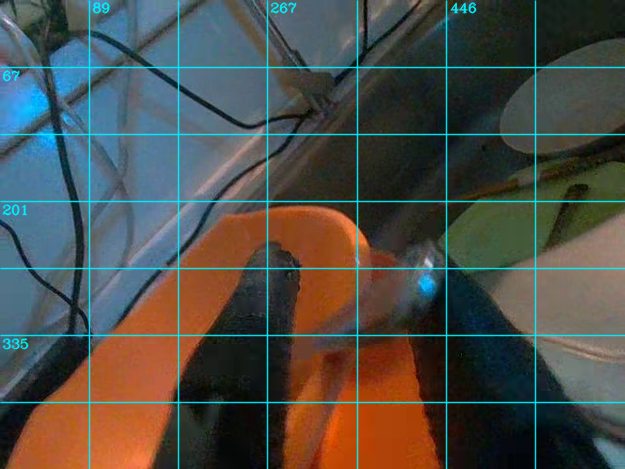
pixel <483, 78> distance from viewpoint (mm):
536
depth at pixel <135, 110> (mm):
435
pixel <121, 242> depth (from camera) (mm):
451
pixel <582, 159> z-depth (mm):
405
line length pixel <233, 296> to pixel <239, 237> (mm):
160
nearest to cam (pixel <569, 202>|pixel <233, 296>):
pixel <233, 296>
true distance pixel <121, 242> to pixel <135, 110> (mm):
149
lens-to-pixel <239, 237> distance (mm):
234
